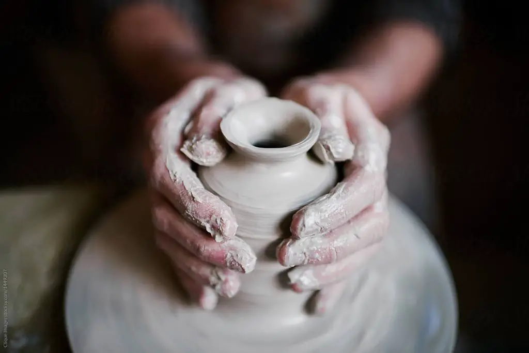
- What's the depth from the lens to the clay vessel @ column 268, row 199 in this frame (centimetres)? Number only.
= 42.0
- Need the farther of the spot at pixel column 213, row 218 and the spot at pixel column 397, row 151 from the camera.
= spot at pixel column 397, row 151
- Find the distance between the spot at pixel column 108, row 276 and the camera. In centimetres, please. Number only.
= 49.3
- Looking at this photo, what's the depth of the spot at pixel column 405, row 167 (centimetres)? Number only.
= 61.7
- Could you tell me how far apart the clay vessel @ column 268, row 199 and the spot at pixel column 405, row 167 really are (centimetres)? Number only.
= 23.3
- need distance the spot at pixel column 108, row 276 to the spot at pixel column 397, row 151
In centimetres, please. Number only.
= 27.9
